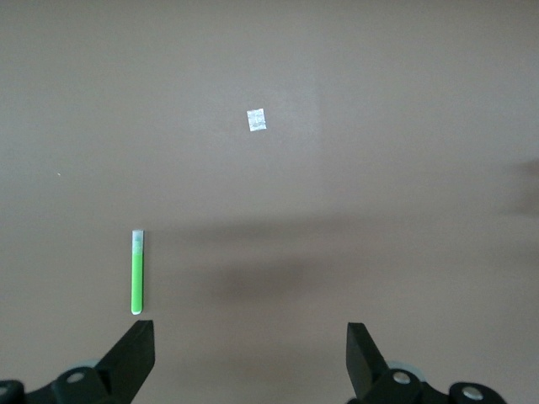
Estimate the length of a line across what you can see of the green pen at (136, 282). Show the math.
True size ~ 13.3 cm
Endpoints: (136, 314), (138, 230)
Apparent size = sqrt((138 - 136)**2 + (314 - 230)**2) = 84 px
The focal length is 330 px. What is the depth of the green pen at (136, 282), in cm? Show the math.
Distance = focal length * true size / apparent size = 330 * 13.3 / 84 = 52.2 cm
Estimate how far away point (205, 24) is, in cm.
45.4
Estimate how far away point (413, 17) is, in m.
0.46
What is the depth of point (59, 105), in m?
0.47
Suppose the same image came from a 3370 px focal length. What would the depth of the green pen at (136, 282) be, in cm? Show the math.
Distance = focal length * true size / apparent size = 3370 * 13.3 / 84 = 533.6 cm
